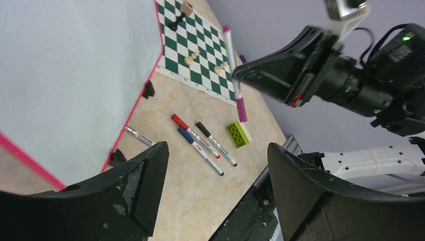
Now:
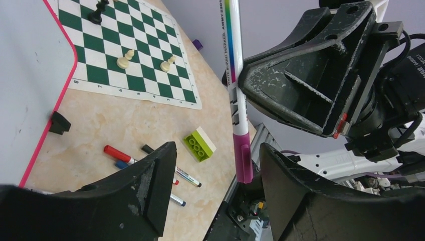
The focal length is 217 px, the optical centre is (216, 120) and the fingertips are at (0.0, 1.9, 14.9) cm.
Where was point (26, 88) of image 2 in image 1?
[140, 59]
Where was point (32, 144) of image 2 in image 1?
[135, 98]
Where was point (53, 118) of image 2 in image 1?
[147, 84]
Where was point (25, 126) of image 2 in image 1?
[136, 83]
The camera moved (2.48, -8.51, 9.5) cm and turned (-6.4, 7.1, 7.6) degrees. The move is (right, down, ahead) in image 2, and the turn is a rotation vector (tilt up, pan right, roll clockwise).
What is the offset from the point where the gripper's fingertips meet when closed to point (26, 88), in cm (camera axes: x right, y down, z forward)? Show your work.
In image 1: (140, 59)
Lens distortion: small
Corrected for the turn = (140, 59) rotated by (6.4, -7.1, -7.6) degrees = (95, 41)
Parallax in x = 95 - 26 = 69 px
Pixels from centre = 95 - 216 = -121 px
Depth = (focal length * move right - pixels from centre * move ahead) / parallax = (217 * 2.48 - (-121) * 9.5) / 69 = (538.16 - (-1149.5)) / 69 = 1687.66 / 69 = 24.5 cm
Right of the camera ≈ -21.7 cm
Down from the camera ≈ -3.7 cm
From the fingertips = (right, down, depth) - fingertips = (-21.7, -3.7, 24.5) - (0.0, 1.9, 14.9) = (-21.7, -5.6, 9.6) cm
Between the fingers? no
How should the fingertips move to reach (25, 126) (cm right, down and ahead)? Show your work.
In image 1: (136, 83)
Lens distortion: small
Corrected for the turn = (136, 83) rotated by (6.4, -7.1, -7.6) degrees = (95, 68)
Parallax in x = 95 - 25 = 70 px
Pixels from centre = 95 - 216 = -121 px
Depth = (focal length * move right - pixels from centre * move ahead) / parallax = (217 * 2.48 - (-121) * 9.5) / 70 = (538.16 - (-1149.5)) / 70 = 1687.66 / 70 = 24.1 cm
Right of the camera ≈ -21.5 cm
Down from the camera ≈ 0.7 cm
From the fingertips = (right, down, depth) - fingertips = (-21.5, 0.7, 24.1) - (0.0, 1.9, 14.9) = (-21.5, -1.2, 9.2) cm
Between the fingers? no
